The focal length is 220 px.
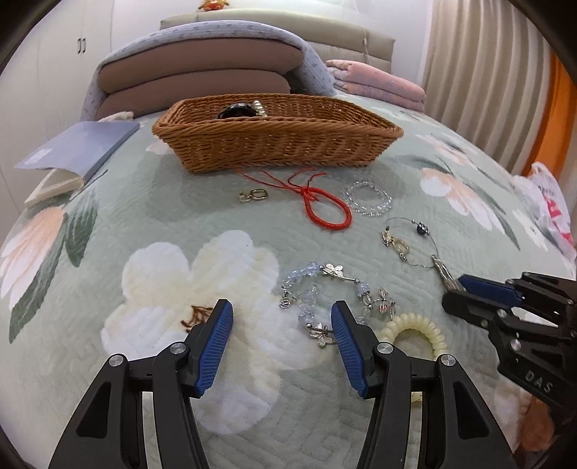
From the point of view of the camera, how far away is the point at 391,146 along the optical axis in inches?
14.12

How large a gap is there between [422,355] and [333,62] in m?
1.652

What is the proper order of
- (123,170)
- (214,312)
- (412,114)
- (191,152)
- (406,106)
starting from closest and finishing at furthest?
(214,312) < (191,152) < (123,170) < (412,114) < (406,106)

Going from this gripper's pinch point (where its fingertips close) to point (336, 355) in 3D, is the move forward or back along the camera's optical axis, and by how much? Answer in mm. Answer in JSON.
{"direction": "back", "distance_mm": 21}

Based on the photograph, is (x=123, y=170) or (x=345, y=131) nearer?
(x=345, y=131)

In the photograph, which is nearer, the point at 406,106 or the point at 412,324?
the point at 412,324

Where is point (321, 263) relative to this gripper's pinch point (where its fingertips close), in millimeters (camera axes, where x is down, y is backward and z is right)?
(-23, -23, 26)

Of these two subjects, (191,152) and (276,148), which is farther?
(276,148)

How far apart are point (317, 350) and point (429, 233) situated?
15.9 centimetres

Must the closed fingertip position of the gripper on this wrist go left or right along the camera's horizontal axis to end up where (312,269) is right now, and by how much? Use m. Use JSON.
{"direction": "right", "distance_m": 0.019}

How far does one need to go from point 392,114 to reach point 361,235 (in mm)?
853

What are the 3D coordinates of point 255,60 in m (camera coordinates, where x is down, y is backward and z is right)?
(-0.548, -0.481, -0.084)

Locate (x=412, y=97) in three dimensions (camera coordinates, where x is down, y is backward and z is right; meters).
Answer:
(-0.977, -1.033, 0.840)

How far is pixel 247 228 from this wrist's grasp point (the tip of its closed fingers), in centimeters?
7.0

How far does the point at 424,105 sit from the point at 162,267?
2535 millimetres

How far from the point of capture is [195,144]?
182mm

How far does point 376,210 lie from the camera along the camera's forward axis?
202 millimetres

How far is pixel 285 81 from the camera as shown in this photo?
21.75 inches

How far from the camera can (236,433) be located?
77 millimetres

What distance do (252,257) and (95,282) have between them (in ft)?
0.414

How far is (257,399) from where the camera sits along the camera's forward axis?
0.091 m

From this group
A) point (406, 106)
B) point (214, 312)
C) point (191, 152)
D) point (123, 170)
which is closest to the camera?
point (214, 312)

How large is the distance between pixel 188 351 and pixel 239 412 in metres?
0.045

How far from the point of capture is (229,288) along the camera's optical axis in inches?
5.27

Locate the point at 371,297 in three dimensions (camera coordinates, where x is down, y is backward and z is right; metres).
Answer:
(0.033, -0.136, 0.057)

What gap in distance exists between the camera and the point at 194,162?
20.8cm

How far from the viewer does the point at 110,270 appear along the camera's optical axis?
131mm
